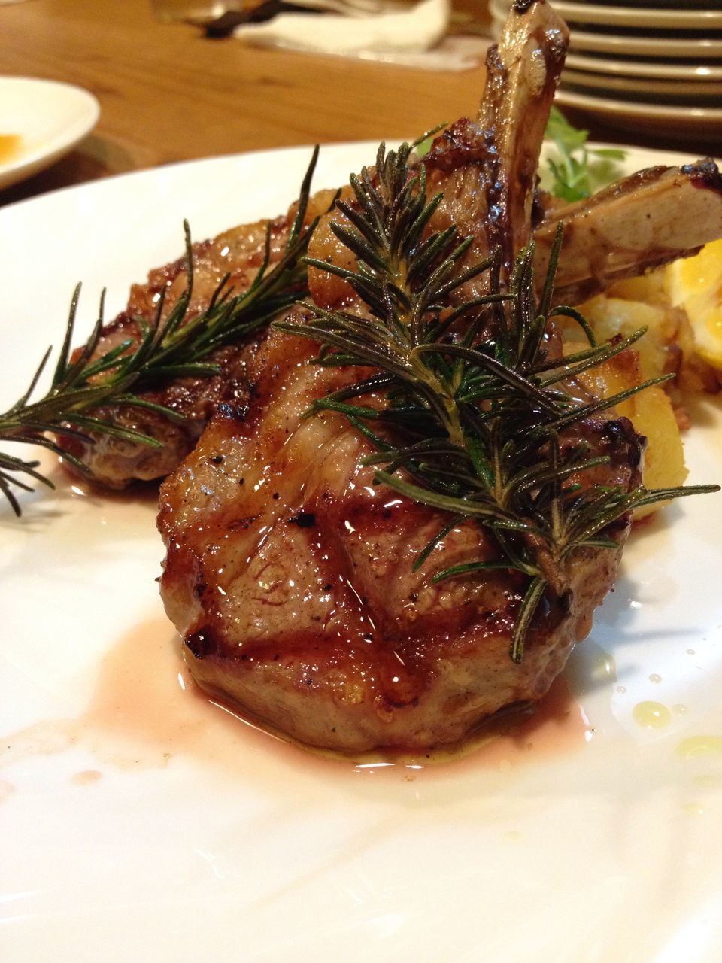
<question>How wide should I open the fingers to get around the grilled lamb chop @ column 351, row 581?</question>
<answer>around 0.059 m</answer>
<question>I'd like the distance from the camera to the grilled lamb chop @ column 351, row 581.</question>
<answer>around 0.167 m</answer>
